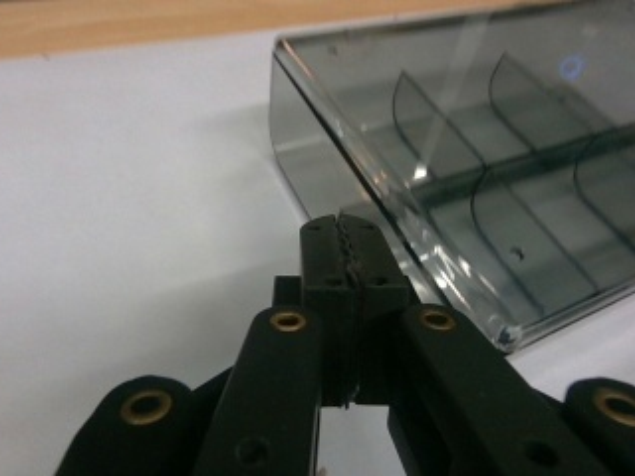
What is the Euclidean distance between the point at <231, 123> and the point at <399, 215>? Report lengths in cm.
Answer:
12.1 cm
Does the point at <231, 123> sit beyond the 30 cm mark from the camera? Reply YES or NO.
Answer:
NO
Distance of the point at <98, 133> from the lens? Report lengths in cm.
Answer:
17.7 cm
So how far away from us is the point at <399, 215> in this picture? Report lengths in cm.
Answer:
9.6 cm
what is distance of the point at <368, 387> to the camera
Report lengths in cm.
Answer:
8.0 cm
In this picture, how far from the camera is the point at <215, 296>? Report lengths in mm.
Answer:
142 mm
